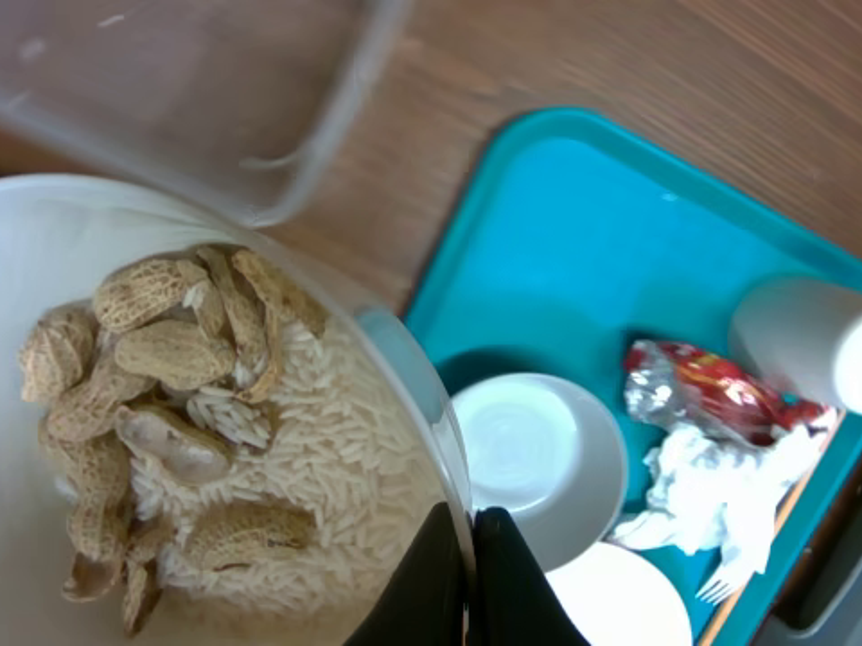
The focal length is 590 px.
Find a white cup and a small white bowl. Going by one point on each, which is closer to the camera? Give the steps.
White cup: pixel (837, 347), depth ≈ 28.4 cm
Small white bowl: pixel (537, 427), depth ≈ 35.5 cm
Depths: 28.4 < 35.5
Answer: white cup
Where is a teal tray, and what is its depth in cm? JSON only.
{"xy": [606, 250], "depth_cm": 34.4}
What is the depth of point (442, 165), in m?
0.326
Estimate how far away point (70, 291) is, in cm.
11.7
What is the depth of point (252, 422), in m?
0.127
